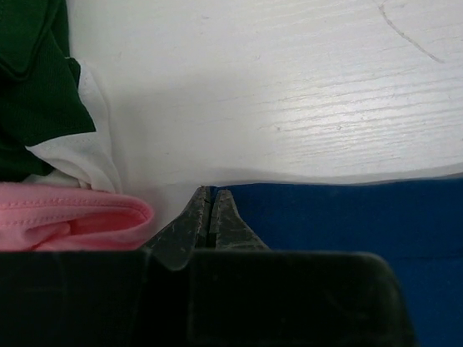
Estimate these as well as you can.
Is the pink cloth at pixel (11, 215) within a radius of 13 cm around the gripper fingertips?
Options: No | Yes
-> Yes
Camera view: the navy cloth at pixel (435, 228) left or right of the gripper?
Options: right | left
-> right
